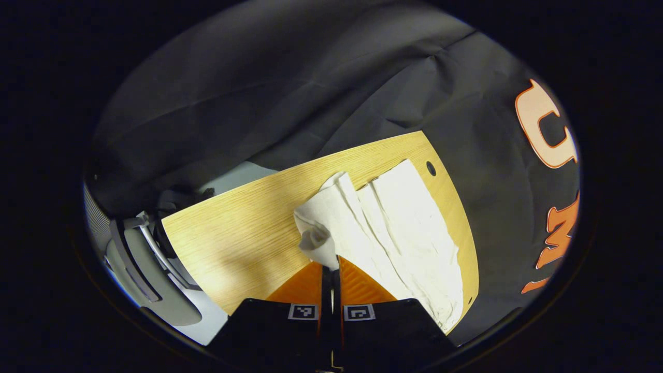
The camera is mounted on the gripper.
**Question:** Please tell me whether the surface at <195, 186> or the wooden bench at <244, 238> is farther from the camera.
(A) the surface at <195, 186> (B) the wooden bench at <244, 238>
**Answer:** A

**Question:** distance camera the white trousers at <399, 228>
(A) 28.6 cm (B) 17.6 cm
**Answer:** A

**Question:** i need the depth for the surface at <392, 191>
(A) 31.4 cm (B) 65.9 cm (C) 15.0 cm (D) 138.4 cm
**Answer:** A

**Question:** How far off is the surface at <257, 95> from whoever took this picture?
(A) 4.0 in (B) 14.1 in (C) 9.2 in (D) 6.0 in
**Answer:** B

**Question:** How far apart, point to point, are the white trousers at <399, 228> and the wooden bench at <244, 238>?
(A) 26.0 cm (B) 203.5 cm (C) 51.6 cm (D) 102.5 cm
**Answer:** A

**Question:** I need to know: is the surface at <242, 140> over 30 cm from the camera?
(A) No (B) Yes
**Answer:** B

